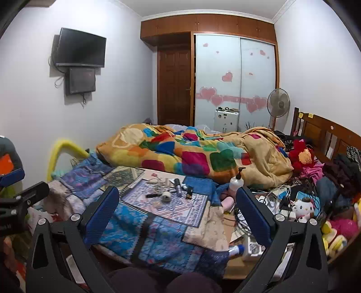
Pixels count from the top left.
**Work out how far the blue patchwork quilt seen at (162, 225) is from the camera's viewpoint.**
Roughly 41.3 cm

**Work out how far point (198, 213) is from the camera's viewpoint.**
Roughly 45.9 cm

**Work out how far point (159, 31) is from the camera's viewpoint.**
Roughly 187.4 cm

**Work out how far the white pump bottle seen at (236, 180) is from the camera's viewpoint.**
Roughly 60.5 cm

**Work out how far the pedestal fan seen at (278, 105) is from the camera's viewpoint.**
Roughly 145.2 cm

